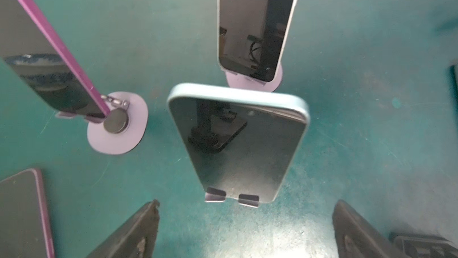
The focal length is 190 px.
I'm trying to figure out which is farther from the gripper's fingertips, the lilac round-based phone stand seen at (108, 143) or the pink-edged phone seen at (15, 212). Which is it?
the pink-edged phone
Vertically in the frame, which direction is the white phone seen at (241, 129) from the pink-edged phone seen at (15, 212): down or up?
up
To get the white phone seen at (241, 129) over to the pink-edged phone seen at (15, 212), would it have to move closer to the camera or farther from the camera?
farther
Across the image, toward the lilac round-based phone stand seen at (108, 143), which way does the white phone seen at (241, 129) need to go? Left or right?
left
